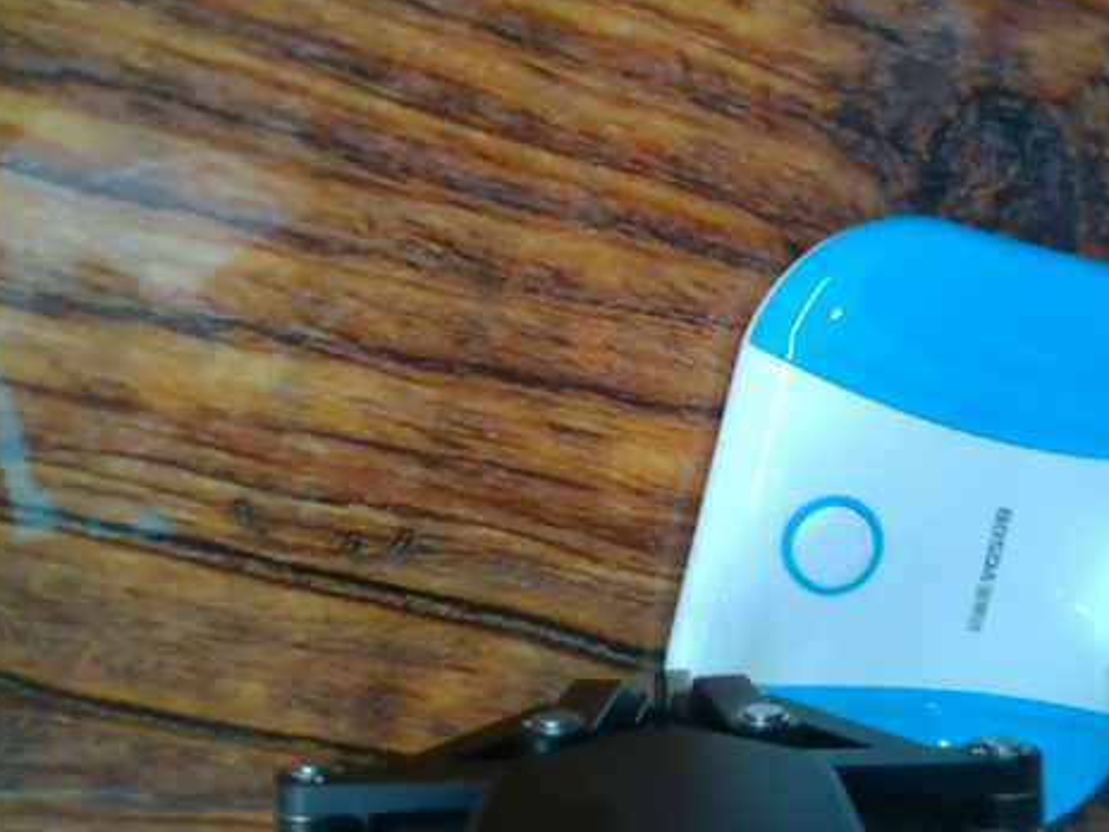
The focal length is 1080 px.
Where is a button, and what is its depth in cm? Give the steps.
Position in the image: (830, 541)
Edge pixels: (782, 546), (880, 546)
Apparent size = 880 - 782 = 98 px
True size: about 2.5 cm
Depth = focal length * true size / apparent size = 1080 * 2.5 / 98 = 27.6 cm
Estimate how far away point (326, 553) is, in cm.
26.7
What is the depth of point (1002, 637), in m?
0.290
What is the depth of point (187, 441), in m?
0.252
